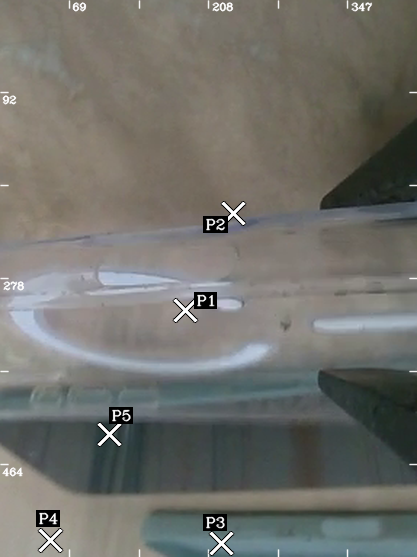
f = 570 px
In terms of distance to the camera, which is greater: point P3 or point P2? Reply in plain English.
Given point P3 and point P2, the farther one from the lens is point P3.
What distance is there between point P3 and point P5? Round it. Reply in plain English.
Point P3 and point P5 are 13 centimeters apart.
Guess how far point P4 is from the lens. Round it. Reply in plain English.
From the lens, point P4 is about 33 centimeters away.
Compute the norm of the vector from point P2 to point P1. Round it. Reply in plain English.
Point P2 and point P1 sit about 3 centimeters from each other.
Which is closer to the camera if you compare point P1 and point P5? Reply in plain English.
Out of point P1 and point P5, closest to the camera is point P1.
